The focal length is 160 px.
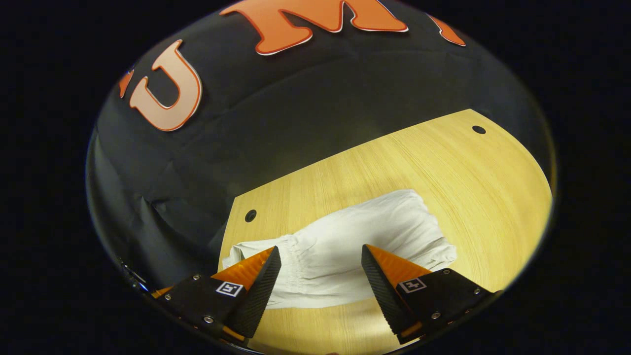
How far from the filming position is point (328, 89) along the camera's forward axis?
1.056 ft

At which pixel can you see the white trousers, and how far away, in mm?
(355, 246), 270 mm

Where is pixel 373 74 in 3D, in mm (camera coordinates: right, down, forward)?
(140, -299, 286)

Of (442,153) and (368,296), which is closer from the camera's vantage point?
(368,296)

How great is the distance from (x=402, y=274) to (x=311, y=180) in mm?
454

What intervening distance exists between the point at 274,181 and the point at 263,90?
409 mm

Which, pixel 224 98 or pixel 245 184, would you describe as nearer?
pixel 224 98

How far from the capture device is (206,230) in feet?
2.159

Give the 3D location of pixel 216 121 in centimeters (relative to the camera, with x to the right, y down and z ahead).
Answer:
(-26.5, -18.1, 32.8)

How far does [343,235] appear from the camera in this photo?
11.60 inches

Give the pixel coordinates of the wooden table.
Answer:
(493, 187)

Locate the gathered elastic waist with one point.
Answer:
(291, 256)

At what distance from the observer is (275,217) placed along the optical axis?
18.85 inches

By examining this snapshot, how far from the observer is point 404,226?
24.6 cm

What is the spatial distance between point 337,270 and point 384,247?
102 mm

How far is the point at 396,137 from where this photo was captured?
46.6 centimetres

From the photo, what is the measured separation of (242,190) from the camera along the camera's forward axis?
2.023 feet

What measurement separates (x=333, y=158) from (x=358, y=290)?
45.7 cm

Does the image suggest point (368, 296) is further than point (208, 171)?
No

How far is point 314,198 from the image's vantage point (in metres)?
0.457
